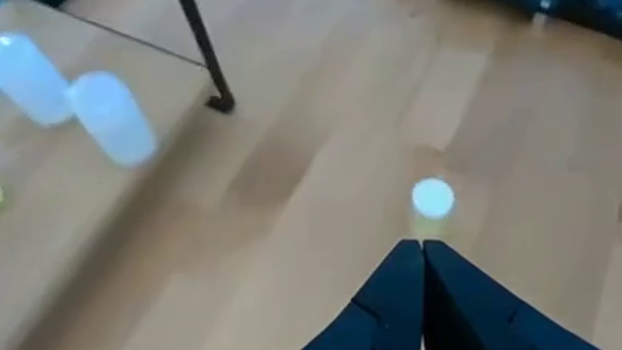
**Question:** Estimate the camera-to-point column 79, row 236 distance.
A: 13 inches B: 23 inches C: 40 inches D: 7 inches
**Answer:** A

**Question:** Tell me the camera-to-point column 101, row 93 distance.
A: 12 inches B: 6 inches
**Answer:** A

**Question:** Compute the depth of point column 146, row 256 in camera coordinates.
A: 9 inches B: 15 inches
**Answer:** B

